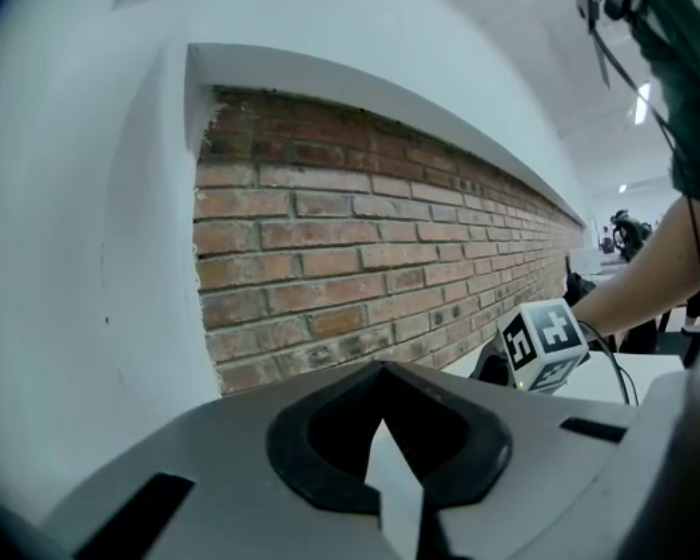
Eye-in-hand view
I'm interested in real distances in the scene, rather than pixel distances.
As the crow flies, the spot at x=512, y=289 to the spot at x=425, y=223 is 56.6 cm.
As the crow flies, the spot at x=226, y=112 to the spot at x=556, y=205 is 219.6 cm.
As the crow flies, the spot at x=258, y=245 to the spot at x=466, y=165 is 73.7 cm.
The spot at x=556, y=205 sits 113.2 cm from the camera.
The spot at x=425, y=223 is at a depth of 49.8 cm.
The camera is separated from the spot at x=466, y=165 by 59.9 cm.
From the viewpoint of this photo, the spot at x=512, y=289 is 70.1 cm away.
